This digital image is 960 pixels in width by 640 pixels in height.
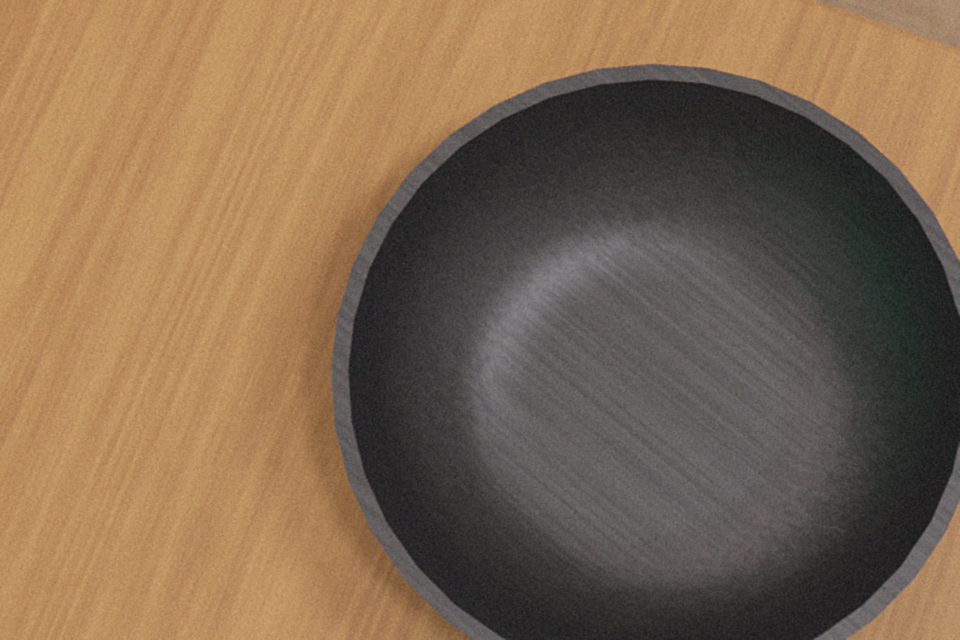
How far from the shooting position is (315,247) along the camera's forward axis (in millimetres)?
458

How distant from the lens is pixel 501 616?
1.362ft

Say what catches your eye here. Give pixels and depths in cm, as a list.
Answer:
- bowl (653, 367): 44.5 cm

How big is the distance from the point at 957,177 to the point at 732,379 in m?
0.059

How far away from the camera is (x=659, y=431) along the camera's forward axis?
44.2 centimetres

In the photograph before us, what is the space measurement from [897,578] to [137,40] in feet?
0.596

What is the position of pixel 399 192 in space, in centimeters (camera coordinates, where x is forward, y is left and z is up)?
(42.8, 1.4, 2.3)

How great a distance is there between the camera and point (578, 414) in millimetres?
443

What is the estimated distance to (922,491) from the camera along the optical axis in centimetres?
41.6

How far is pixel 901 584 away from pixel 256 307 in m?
0.133

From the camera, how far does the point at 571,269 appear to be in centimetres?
45.0

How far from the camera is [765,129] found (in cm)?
43.4

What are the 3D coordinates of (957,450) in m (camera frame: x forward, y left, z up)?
(0.411, -0.082, -0.022)

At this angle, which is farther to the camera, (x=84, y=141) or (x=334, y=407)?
(x=84, y=141)

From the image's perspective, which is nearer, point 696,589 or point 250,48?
point 696,589

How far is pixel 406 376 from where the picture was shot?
1.426 feet

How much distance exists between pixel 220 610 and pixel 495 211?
0.292ft
